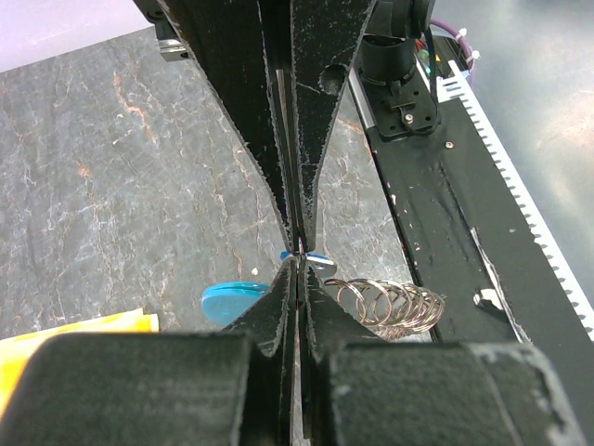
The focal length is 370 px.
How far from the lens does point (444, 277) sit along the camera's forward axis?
336 millimetres

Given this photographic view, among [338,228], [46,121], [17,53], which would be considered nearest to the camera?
[338,228]

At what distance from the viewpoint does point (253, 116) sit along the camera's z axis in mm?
106

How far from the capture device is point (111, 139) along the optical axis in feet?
1.625

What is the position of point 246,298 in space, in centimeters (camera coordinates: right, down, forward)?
(-2.5, 3.4, 16.5)

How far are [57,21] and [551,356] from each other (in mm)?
826

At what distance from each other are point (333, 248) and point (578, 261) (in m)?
0.220

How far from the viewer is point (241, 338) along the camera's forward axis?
0.034 m

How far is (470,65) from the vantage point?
17.06 inches

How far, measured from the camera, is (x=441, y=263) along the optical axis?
34.2 cm

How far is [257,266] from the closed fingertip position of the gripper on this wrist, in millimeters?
232

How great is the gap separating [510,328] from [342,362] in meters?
0.332

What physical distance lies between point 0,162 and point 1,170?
17 mm

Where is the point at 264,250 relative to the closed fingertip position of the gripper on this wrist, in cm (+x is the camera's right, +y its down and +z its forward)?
(-3.7, 0.9, 23.3)

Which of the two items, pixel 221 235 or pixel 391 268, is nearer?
pixel 391 268

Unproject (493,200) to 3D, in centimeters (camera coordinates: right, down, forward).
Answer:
(18.8, -2.4, 35.6)

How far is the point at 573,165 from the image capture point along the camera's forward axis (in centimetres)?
35.9

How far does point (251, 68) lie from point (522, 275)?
12.66 inches

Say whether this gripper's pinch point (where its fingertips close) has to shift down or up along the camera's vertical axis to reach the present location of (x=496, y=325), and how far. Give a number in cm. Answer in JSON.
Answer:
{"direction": "down", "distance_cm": 6.8}

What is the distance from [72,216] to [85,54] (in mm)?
315

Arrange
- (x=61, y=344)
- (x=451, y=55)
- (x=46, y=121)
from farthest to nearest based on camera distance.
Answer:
(x=46, y=121) > (x=451, y=55) > (x=61, y=344)

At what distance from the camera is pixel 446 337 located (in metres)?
0.314

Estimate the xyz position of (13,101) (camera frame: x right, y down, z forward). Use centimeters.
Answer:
(-46.0, -19.5, 57.4)

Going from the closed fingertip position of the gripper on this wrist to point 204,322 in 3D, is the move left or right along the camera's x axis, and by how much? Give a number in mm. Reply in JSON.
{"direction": "left", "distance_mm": 95}

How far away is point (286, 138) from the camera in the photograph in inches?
4.49

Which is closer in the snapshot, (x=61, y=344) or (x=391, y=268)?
(x=61, y=344)

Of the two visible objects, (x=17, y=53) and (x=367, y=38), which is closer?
(x=367, y=38)
